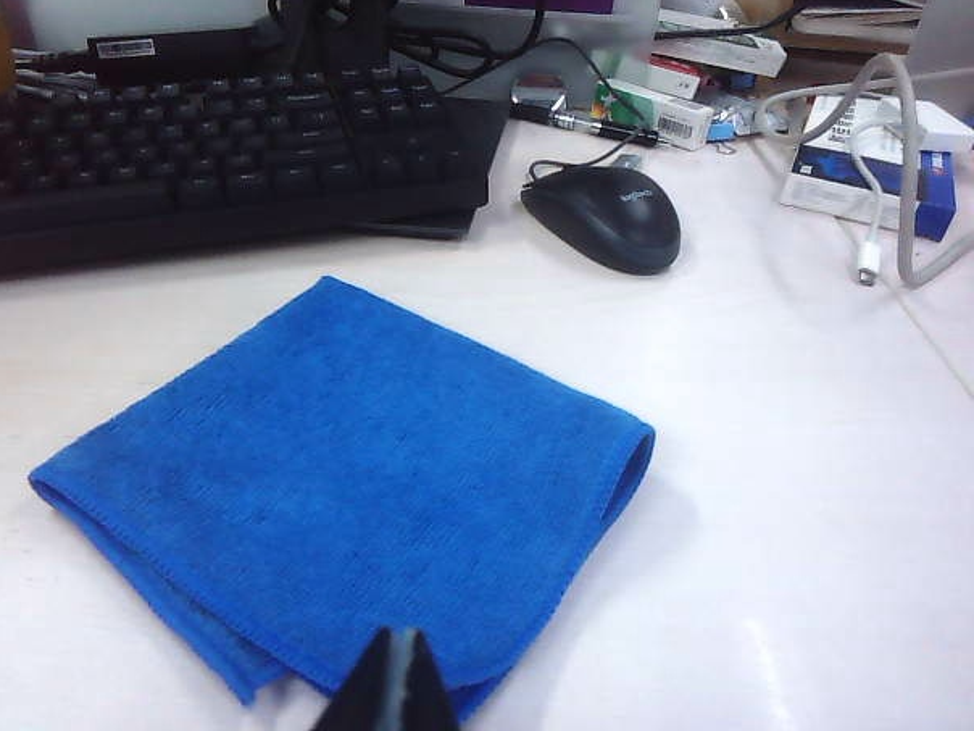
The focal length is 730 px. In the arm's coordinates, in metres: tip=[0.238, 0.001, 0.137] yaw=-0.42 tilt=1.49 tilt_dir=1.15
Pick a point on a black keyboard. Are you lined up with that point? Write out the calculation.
Black keyboard: at (202, 152)
Spot straight below the gripper: below the image
Gap right in the image: about -0.142 m
Gap up in the image: about 0.334 m
Image right, in the arm's axes = (cos(yaw), sin(yaw)) = (cos(-0.42), sin(-0.42)) = (0.913, -0.408)
Image up, in the arm's axes = (-sin(yaw), cos(yaw)) = (0.408, 0.913)
Move = gap right * image right + gap up * image up = -0.142 * (0.913, -0.408) + 0.334 * (0.408, 0.913) = (0.007, 0.363) m
Goal = tip + move = (0.238, 0.001) + (0.007, 0.363) = (0.245, 0.364) m
Length of the move = sqrt(0.007^2 + 0.363^2) = 0.363 m
Lined up (within 0.02 m)? 0.363 >= 0.02, so no
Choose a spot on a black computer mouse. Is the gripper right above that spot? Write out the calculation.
Black computer mouse: at (602, 217)
Spot straight below the gripper: below the image
Gap right in the image: about 0.077 m
Gap up in the image: about 0.309 m
Image right, in the arm's axes = (cos(yaw), sin(yaw)) = (cos(-0.42), sin(-0.42)) = (0.913, -0.408)
Image up, in the arm's axes = (-sin(yaw), cos(yaw)) = (0.408, 0.913)
Move = gap right * image right + gap up * image up = 0.077 * (0.913, -0.408) + 0.309 * (0.408, 0.913) = (0.196, 0.251) m
Goal = tip + move = (0.238, 0.001) + (0.196, 0.251) = (0.434, 0.252) m
Length of the move = sqrt(0.196^2 + 0.251^2) = 0.318 m
Lined up (within 0.02 m)? 0.318 >= 0.02, so no
